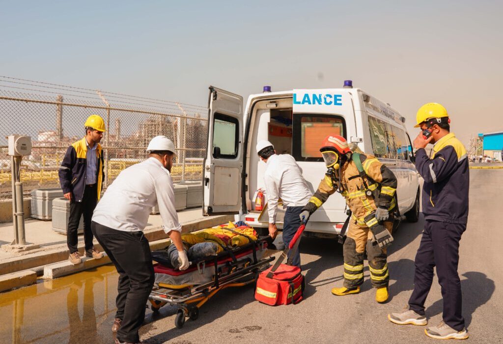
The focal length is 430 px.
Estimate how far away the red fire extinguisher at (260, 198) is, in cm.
691.4
